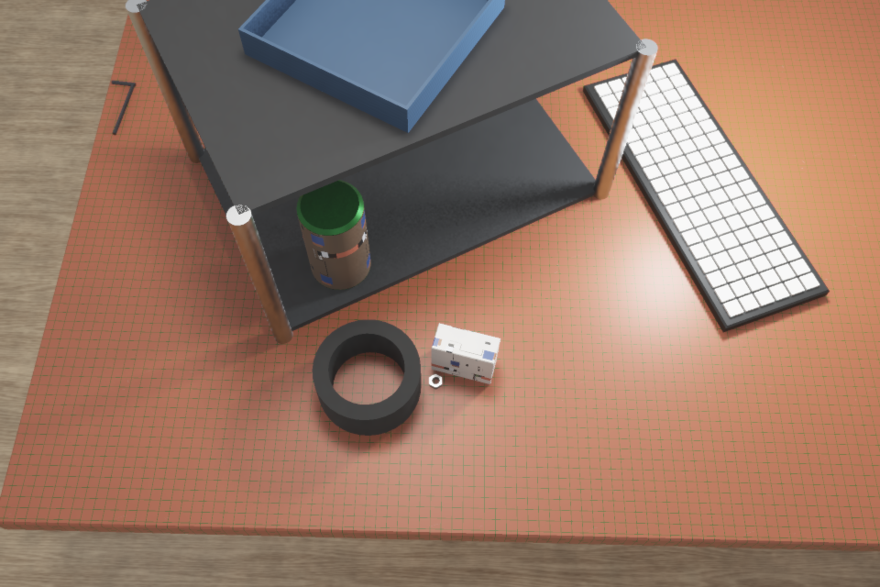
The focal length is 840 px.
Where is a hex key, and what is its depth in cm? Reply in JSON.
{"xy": [126, 103], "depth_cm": 103.8}
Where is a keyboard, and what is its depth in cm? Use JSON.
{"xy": [709, 201], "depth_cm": 96.6}
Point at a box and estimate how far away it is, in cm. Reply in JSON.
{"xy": [465, 353], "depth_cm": 83.1}
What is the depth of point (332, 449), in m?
0.84
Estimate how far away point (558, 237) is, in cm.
96.1
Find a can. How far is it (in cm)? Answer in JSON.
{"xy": [335, 235], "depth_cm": 81.3}
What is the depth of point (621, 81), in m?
1.05
